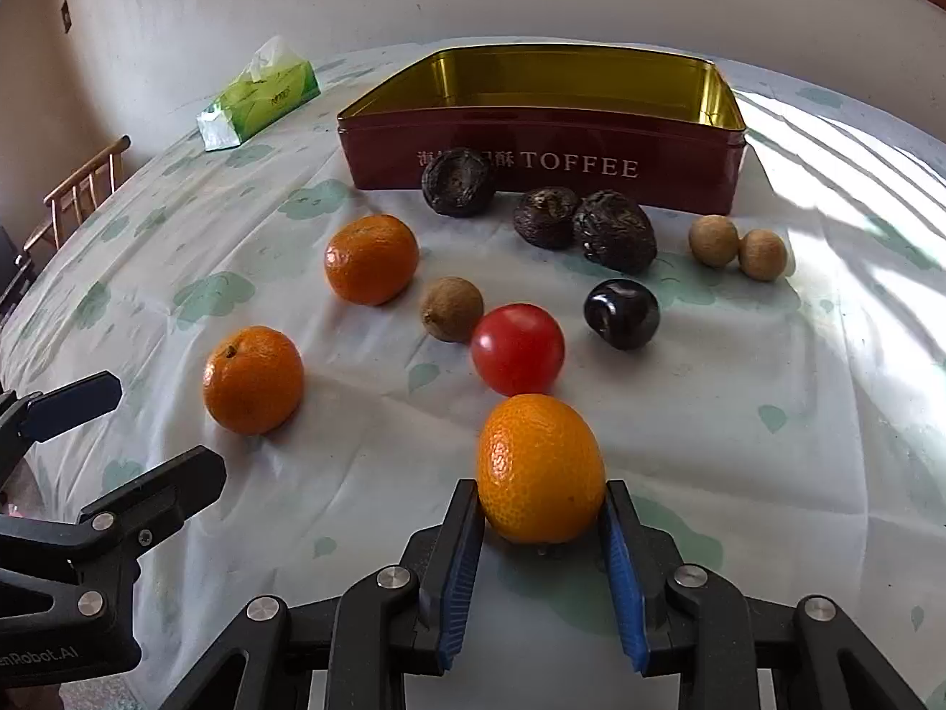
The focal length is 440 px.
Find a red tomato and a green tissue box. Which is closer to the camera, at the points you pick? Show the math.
Red tomato: at (516, 344), depth ≈ 13.4 cm
Green tissue box: at (276, 82), depth ≈ 35.2 cm
Depths: 13.4 < 35.2
Closer to the camera: red tomato
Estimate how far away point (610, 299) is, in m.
0.151
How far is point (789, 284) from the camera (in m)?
0.180
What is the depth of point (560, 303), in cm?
17.6
